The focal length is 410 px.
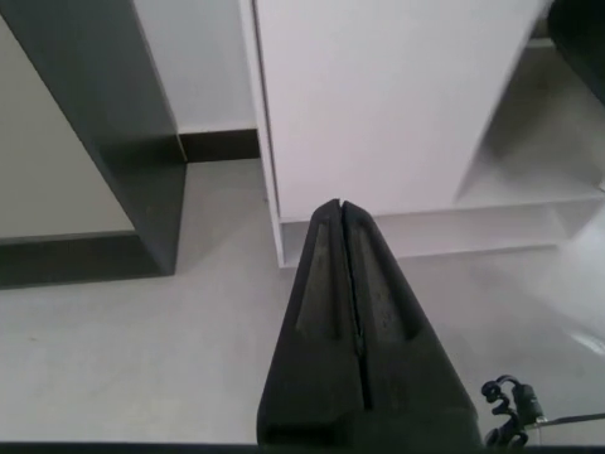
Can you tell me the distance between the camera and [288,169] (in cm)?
45.0

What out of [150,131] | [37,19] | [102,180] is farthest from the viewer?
[150,131]

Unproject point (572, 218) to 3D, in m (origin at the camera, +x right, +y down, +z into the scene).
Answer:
(0.404, -0.012, 0.610)

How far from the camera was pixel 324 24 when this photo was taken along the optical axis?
1.062 ft

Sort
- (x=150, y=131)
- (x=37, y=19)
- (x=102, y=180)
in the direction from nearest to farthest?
(x=37, y=19) < (x=102, y=180) < (x=150, y=131)

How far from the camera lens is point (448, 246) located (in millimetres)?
625

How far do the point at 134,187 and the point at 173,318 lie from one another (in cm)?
20.2

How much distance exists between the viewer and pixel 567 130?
58.2 cm

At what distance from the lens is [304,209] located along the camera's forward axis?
50.9cm

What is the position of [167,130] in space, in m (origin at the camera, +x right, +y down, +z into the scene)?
(-0.209, -0.148, 0.643)

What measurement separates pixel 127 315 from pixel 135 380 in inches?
3.66

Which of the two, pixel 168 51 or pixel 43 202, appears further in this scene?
pixel 168 51

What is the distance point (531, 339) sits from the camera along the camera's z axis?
0.57 metres

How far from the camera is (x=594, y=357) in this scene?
1.817 ft

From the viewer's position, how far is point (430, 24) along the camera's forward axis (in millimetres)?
331

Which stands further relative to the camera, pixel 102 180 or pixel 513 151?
pixel 513 151

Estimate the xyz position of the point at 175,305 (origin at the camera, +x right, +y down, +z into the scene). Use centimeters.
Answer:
(-18.3, 11.4, 59.8)

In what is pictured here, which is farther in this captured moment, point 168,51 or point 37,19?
point 168,51

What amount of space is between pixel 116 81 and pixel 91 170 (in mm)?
113

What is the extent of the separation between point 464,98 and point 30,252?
61.2 centimetres

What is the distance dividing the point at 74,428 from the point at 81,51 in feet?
1.45

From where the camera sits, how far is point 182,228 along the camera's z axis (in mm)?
671

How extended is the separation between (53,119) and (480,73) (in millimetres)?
385
